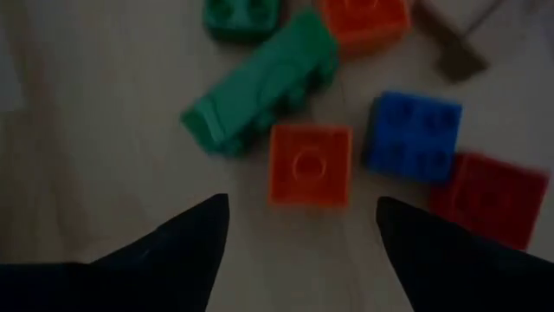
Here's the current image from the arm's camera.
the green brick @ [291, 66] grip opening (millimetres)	28
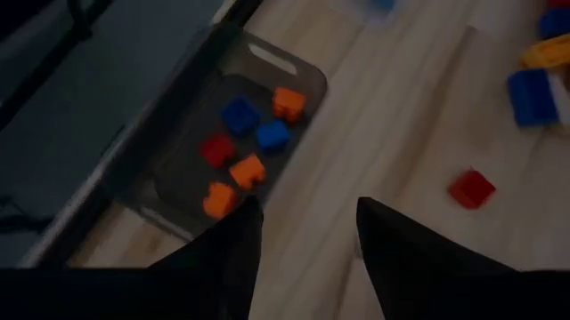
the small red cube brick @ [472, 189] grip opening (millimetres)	37
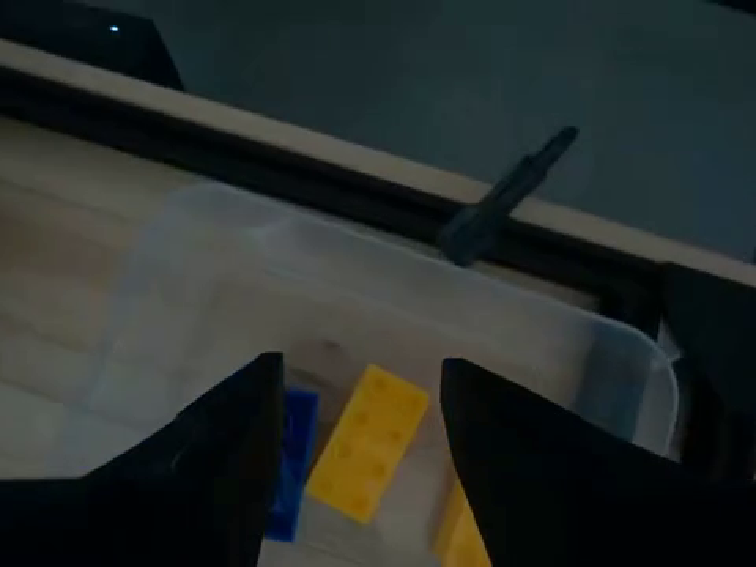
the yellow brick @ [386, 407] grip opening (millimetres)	31
